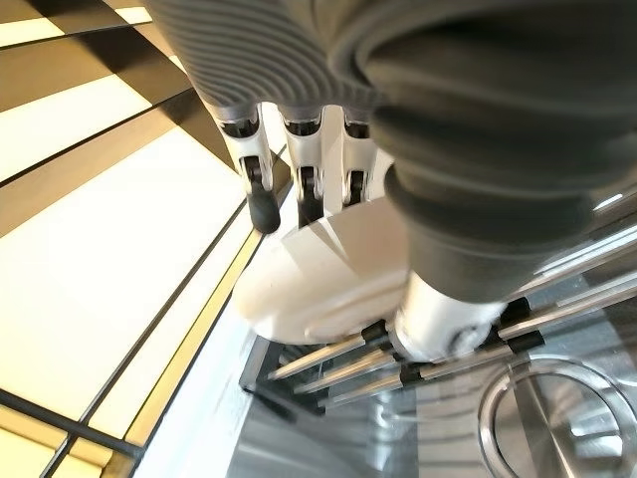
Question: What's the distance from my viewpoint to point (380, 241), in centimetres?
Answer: About 15.3 centimetres.

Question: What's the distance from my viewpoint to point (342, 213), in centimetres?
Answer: About 15.2 centimetres.

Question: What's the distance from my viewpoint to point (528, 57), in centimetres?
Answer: About 4.4 centimetres.

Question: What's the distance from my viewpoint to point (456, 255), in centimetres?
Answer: About 7.3 centimetres.

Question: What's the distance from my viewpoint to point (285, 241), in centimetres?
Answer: About 16.9 centimetres.

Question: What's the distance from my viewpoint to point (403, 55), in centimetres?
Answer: About 5.1 centimetres.

